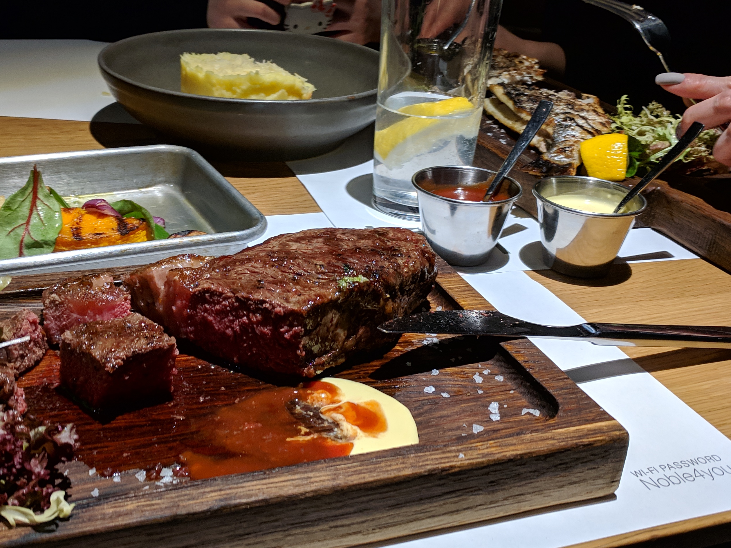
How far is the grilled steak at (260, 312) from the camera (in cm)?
39.0
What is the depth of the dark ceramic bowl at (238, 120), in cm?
68.6
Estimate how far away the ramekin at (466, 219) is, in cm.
50.7
